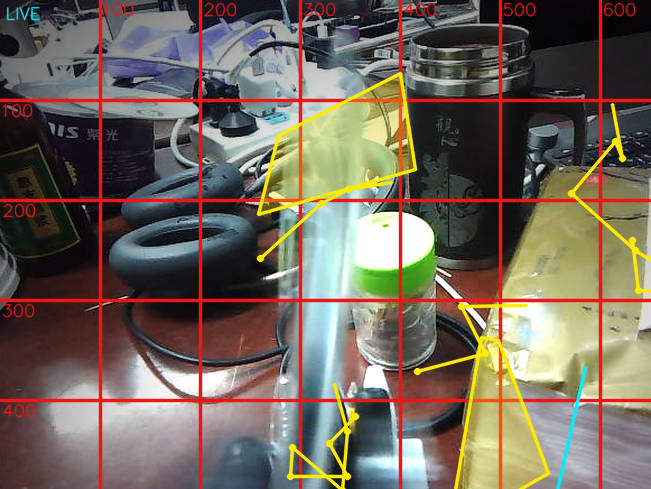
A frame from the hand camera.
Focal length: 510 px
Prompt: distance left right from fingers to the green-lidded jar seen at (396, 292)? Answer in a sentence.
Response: My estimate is 24 mm to the right.

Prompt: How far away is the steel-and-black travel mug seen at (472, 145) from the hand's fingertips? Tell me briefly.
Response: Looks like 252 mm.

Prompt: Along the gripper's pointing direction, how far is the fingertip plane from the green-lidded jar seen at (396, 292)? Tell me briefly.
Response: Approximately 140 mm.

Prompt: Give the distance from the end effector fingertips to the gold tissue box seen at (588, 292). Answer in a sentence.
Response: That's about 139 mm.

